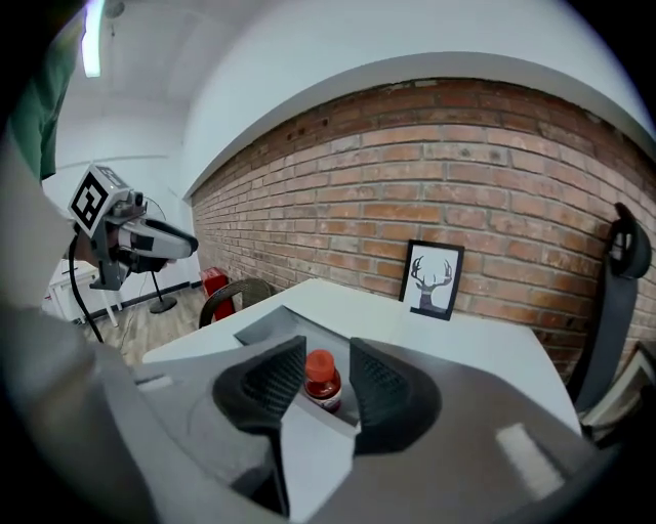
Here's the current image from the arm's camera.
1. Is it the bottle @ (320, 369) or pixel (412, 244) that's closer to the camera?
Looks like the bottle @ (320, 369).
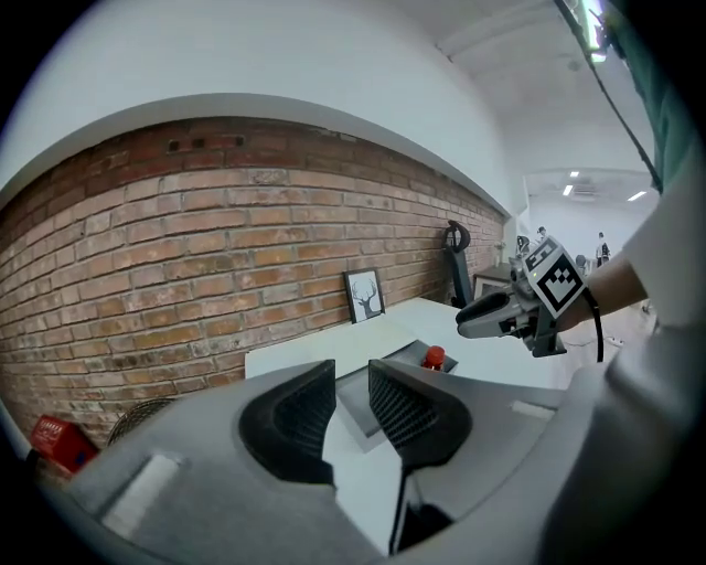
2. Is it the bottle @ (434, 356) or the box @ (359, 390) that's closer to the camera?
Looks like the bottle.
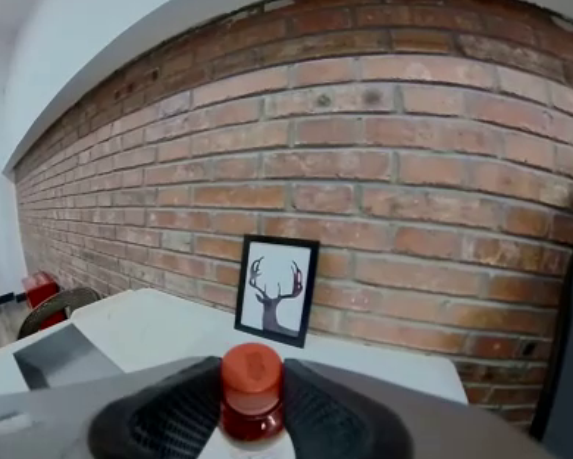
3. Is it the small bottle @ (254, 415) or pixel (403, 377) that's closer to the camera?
Looks like the small bottle @ (254, 415).
